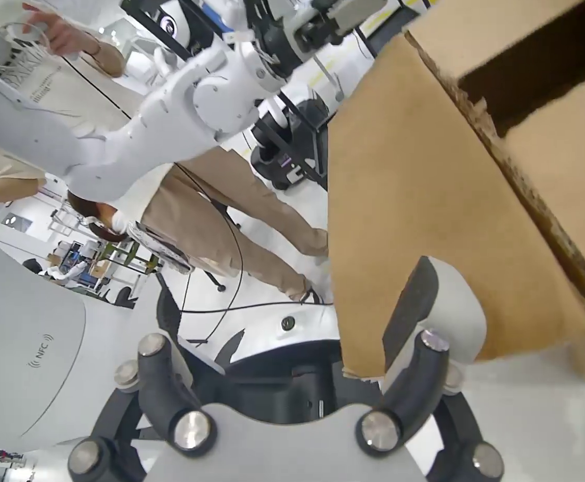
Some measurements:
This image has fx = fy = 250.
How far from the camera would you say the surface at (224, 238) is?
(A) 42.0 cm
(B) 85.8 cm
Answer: (B)
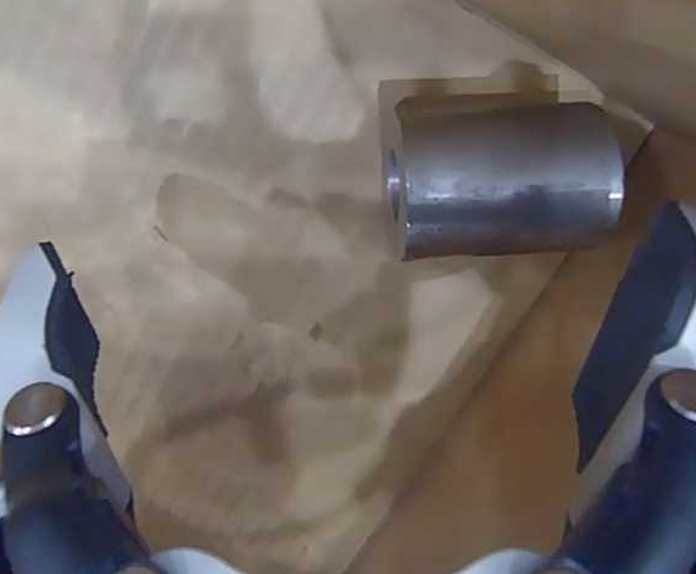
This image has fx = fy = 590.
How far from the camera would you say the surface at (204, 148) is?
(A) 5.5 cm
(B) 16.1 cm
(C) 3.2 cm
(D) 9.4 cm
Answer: (B)
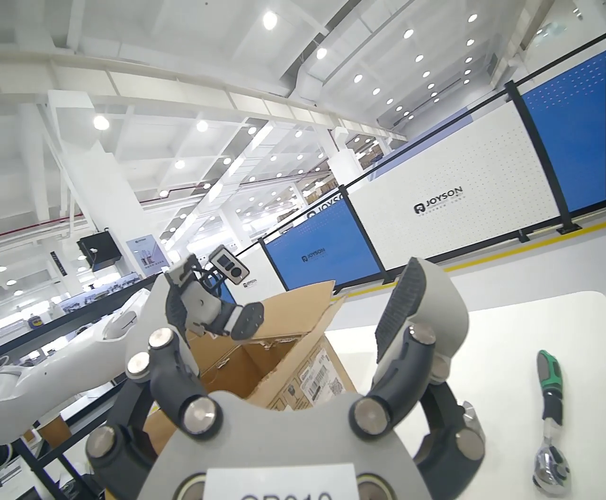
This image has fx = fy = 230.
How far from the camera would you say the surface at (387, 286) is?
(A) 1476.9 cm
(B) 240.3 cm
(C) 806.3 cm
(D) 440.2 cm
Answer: (B)
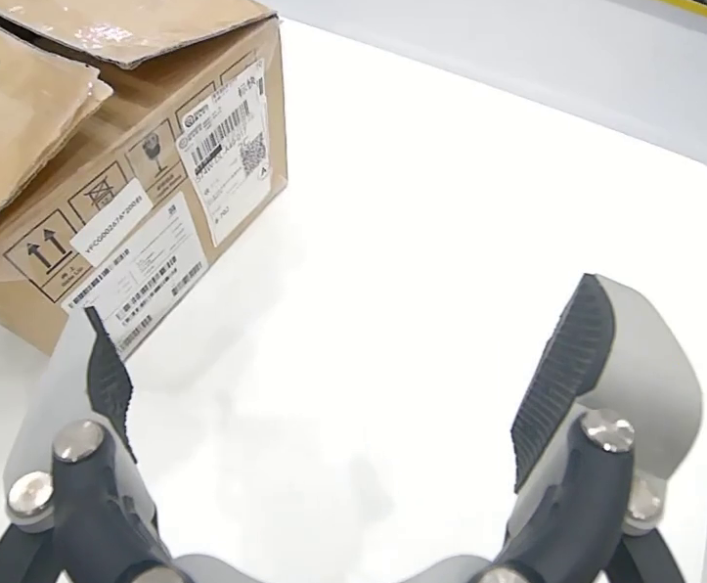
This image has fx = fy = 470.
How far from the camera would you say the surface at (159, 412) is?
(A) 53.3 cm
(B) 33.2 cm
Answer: (B)
